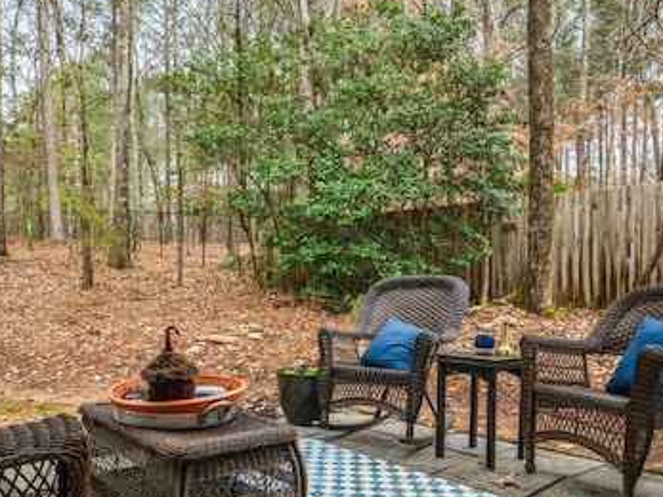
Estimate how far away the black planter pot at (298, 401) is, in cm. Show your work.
Endpoints: (297, 371), (298, 426)
Physical size ≈ 32.0 cm
Apparent size = √((298 - 297)² + (426 - 371)²) = 55 px
Focal length ≈ 630 px
Depth = focal length × physical size / apparent size = 630 × 32.0 / 55 = 366.5 cm
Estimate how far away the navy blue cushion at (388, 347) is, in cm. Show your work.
Endpoints: (396, 317), (379, 368)
Physical size ≈ 29.2 cm
Apparent size = √((396 - 379)² + (368 - 317)²) = 54 px
Depth = focal length × physical size / apparent size = 630 × 29.2 / 54 = 340.7 cm
